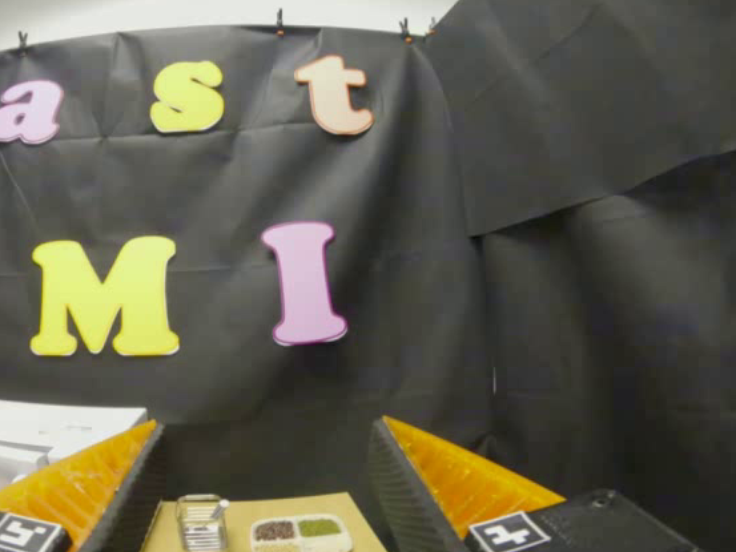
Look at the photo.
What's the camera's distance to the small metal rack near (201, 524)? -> From the lens, the small metal rack near (201, 524) is about 0.593 metres away.
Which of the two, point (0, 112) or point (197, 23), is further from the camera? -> Looking at point (0, 112) and point (197, 23), the one further back is point (197, 23).
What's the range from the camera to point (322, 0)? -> In this image, the depth of point (322, 0) is roughly 1.359 metres.
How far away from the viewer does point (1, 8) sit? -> The distance from the camera to point (1, 8) comes out to 1.019 metres.
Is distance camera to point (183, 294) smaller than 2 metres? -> yes
